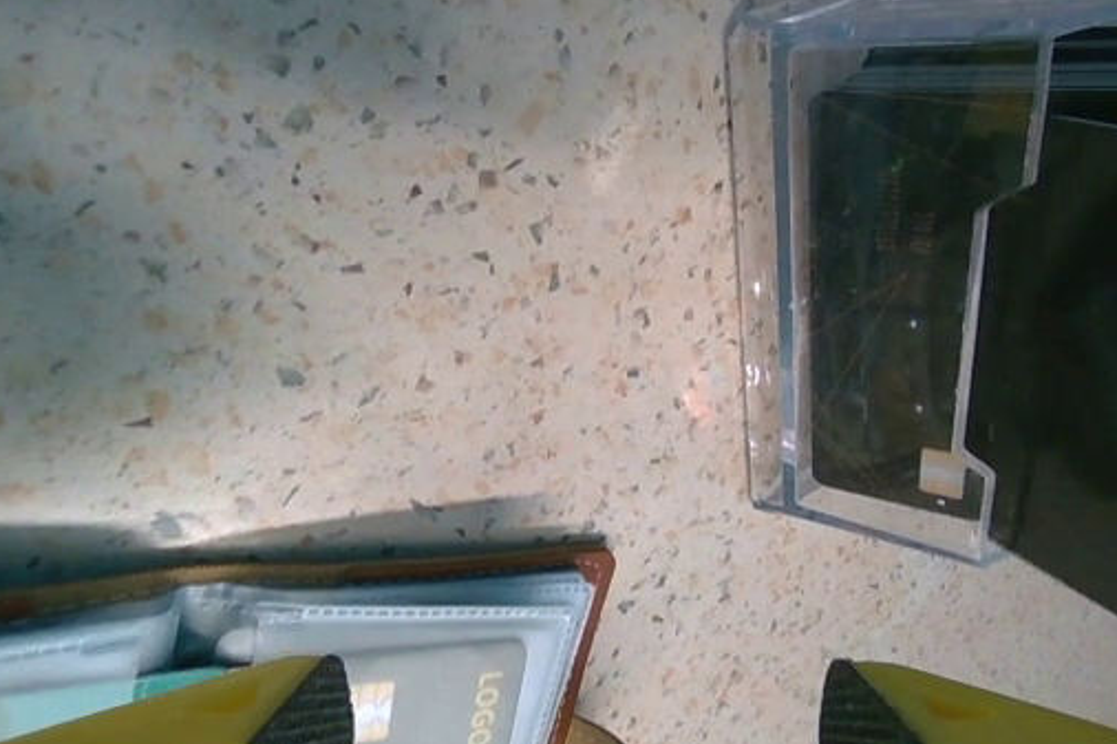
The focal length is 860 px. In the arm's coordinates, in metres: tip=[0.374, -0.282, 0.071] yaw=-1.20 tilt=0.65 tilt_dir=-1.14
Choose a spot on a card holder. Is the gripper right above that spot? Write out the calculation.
Card holder: pixel (568, 621)
Going straight down, the gripper lands at: (366, 483)
Error right in the picture: about 0.026 m
Error up in the picture: about -0.029 m
Picture right, in the arm's axes = (cos(yaw), sin(yaw)) = (cos(-1.20), sin(-1.20)) = (0.362, -0.932)
Picture up, in the arm's axes = (-sin(yaw), cos(yaw)) = (0.932, 0.362)
Move = error right * picture right + error up * picture up = 0.026 * (0.362, -0.932) + (-0.029) * (0.932, 0.362) = (-0.018, -0.035) m
Goal = tip + move = (0.374, -0.282) + (-0.018, -0.035) = (0.356, -0.317) m
Distance to move = sqrt((-0.018)^2 + (-0.035)^2) = 0.039 m
Lined up (within 0.02 m)? 0.039 >= 0.02, so no
